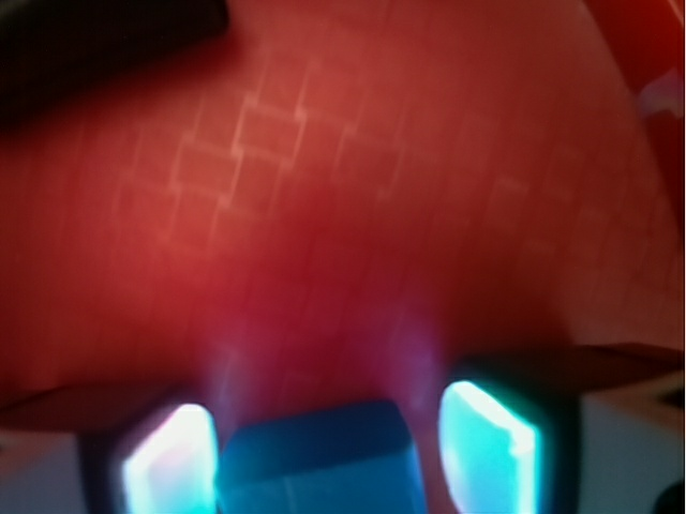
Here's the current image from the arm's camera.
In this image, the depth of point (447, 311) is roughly 7 cm.
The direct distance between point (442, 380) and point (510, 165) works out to 4 cm.
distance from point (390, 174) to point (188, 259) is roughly 4 cm
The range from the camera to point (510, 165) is 7 cm.
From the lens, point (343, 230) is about 7 cm away.
